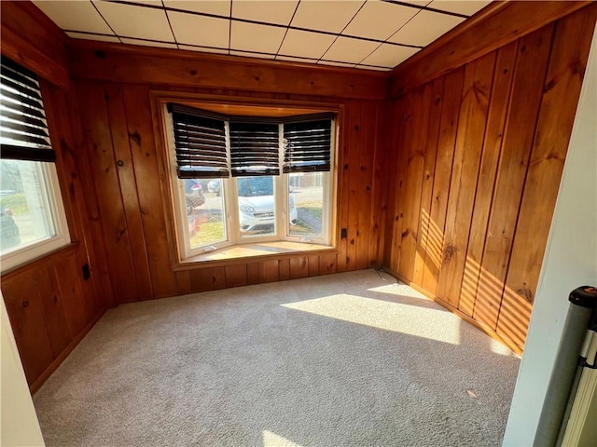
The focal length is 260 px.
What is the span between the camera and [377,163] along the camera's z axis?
9.13ft

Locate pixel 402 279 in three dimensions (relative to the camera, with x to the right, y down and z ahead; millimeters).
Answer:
(1105, 600, 2713)

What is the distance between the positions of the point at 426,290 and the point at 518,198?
45.4 inches

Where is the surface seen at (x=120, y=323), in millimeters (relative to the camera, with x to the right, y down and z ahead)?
(-1411, 796, 2027)

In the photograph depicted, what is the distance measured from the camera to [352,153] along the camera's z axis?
8.80ft

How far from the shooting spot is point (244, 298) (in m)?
2.41

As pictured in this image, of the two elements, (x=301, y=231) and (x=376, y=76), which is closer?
(x=376, y=76)

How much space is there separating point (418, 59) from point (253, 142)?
1668mm

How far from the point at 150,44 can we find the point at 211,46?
1.43ft

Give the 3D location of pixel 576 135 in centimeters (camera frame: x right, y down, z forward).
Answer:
(77, -25, 71)

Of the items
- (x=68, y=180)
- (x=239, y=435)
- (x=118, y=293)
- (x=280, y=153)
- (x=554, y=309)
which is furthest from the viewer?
(x=280, y=153)

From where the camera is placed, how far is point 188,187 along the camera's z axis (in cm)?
248

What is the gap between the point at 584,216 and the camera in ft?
2.30

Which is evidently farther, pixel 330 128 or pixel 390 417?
pixel 330 128

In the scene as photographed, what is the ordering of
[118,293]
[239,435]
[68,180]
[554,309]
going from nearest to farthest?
[554,309], [239,435], [68,180], [118,293]

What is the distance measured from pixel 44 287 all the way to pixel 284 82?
2338mm

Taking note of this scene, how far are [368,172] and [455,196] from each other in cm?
94

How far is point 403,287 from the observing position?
2.60 metres

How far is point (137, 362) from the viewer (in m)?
1.62

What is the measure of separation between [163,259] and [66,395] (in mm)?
1142

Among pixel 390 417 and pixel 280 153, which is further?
pixel 280 153

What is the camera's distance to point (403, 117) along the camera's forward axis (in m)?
2.53

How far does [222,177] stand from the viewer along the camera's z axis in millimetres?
2572
